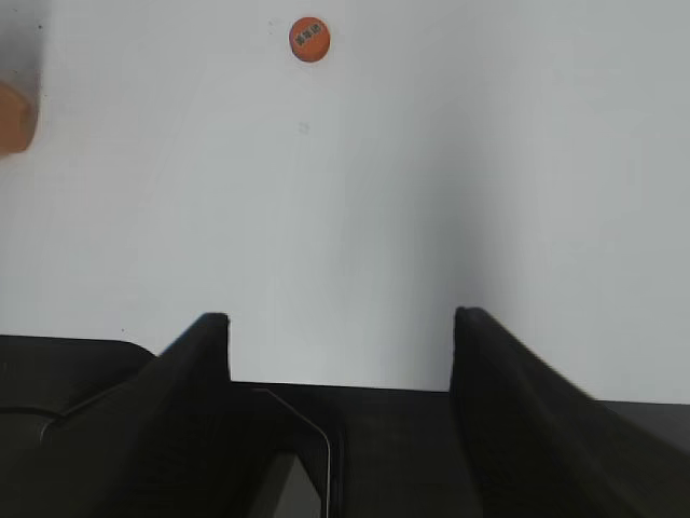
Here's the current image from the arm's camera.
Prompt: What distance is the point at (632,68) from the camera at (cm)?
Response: I'd estimate 37.5 cm.

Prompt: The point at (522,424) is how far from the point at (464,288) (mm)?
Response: roughly 295 mm

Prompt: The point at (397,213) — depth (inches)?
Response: Its depth is about 14.8 in.

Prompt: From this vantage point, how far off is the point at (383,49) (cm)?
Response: 38.3 cm.

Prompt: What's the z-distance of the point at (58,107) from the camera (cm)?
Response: Depth: 39.3 cm.

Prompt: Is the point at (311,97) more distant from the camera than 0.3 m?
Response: yes

